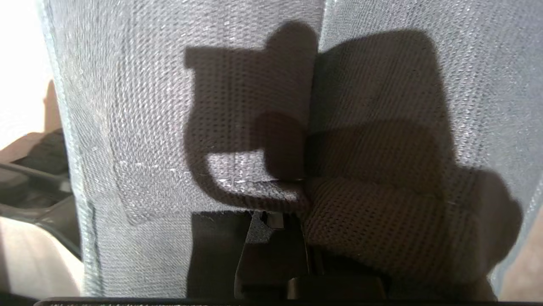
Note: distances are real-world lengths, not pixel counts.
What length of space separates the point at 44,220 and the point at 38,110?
33.1 centimetres

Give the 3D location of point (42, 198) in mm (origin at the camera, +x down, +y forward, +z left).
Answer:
(47, 288, 245)

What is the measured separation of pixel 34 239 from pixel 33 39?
363 mm

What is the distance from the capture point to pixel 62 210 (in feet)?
0.855

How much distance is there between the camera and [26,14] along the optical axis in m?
0.420

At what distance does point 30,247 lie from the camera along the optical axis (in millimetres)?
246

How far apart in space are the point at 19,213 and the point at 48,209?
0.020 meters

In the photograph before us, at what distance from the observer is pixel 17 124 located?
0.480m

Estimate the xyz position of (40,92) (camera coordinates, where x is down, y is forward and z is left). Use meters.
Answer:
(-0.105, 0.458, 0.392)

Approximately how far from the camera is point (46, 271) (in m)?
0.255

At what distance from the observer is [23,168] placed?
1.005 ft

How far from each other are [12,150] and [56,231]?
0.387 metres

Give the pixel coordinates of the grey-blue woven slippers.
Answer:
(140, 106)

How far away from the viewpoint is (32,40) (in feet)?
1.417

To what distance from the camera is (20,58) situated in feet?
1.451
